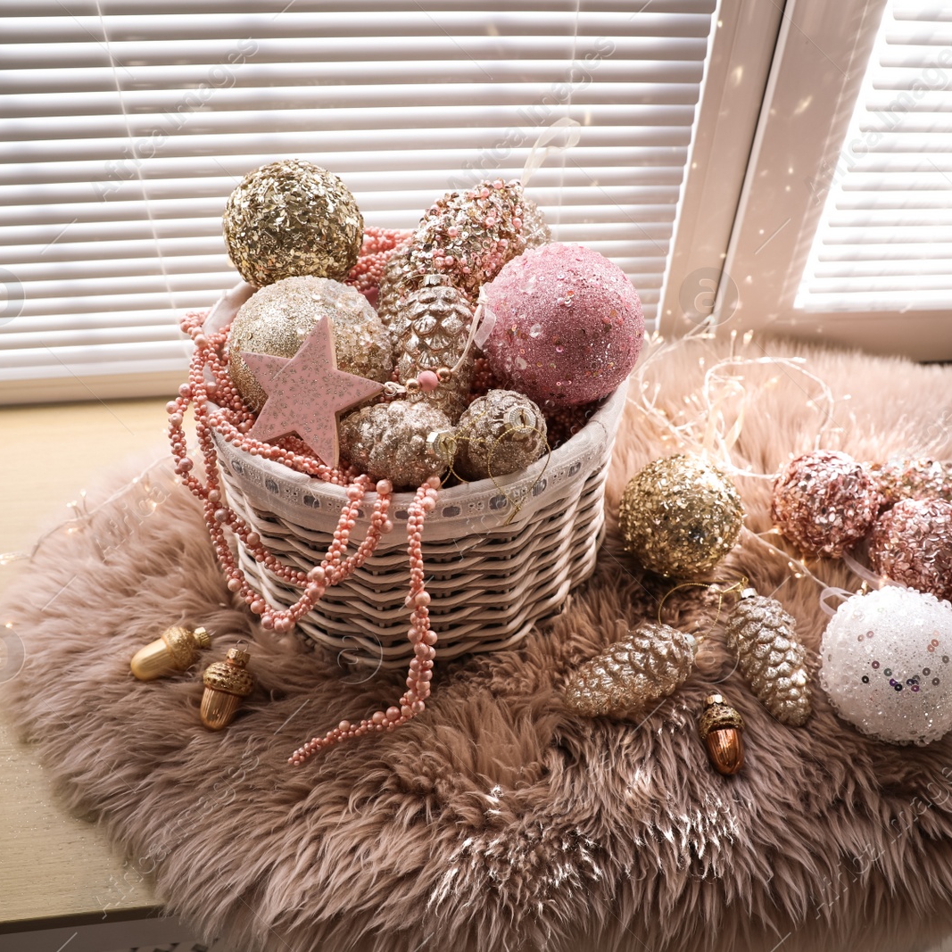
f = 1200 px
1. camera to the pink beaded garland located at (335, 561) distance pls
641 mm.
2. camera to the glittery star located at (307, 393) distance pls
651 mm.
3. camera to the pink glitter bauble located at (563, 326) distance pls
659 mm.
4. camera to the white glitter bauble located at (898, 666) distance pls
698 mm.
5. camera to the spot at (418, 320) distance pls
688 mm.
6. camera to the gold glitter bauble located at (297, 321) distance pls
661 mm.
